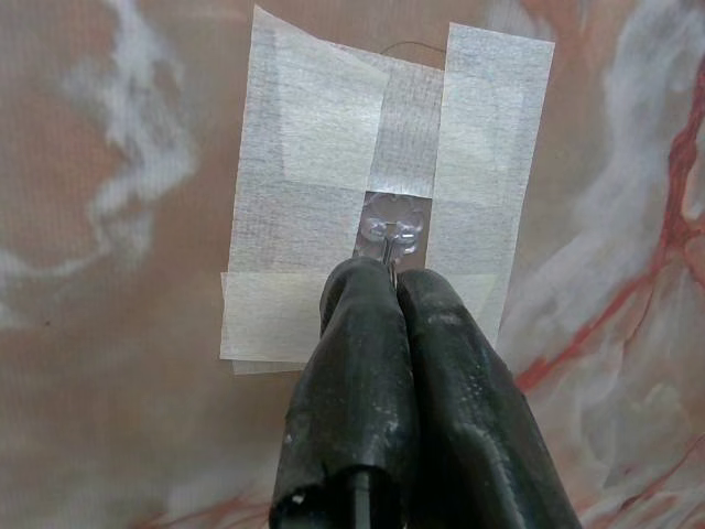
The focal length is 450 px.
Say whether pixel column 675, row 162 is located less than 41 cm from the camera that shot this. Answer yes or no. yes
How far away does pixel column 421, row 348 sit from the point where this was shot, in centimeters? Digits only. 7
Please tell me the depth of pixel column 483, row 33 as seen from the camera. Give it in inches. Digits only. 5
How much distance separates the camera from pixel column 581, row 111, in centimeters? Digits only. 14
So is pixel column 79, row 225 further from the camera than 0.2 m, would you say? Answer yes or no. no
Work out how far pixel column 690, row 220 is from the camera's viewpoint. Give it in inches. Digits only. 7
